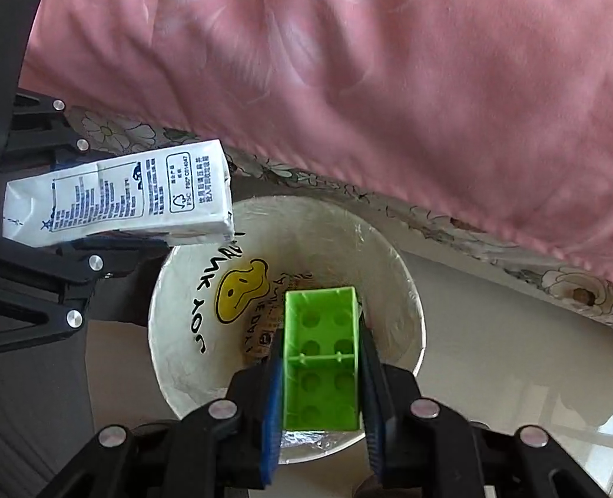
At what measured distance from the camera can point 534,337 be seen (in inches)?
20.63

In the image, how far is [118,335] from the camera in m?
0.61

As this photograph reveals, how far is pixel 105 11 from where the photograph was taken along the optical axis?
0.16 meters

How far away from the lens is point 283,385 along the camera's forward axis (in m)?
0.10

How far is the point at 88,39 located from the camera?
17.8cm

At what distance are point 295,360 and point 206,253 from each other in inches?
11.60

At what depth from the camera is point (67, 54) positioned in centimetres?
19.2

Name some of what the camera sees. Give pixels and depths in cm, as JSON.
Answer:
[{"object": "green toy brick", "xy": [323, 364], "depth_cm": 10.1}, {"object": "carton", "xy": [120, 199], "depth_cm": 14.4}, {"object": "glossy tiled floor", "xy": [532, 369], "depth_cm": 50.9}, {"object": "pink quilt", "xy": [414, 46], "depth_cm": 13.2}, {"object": "open bin", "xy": [385, 258], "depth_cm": 31.8}, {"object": "floral sheet", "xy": [562, 281], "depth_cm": 26.3}]

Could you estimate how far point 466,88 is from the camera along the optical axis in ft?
0.44

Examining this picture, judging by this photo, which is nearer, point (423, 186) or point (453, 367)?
point (423, 186)

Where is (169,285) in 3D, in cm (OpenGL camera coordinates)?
(-13.6, -3.6, -34.2)

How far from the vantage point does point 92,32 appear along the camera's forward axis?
17.3 cm

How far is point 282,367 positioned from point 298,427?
0.060ft

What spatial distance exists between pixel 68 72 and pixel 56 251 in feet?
0.57

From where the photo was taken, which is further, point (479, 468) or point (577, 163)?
point (577, 163)

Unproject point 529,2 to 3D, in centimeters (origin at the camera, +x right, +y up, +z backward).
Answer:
(8.9, 10.2, -10.0)

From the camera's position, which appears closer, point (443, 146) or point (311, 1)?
point (311, 1)

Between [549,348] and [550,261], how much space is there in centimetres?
39.2
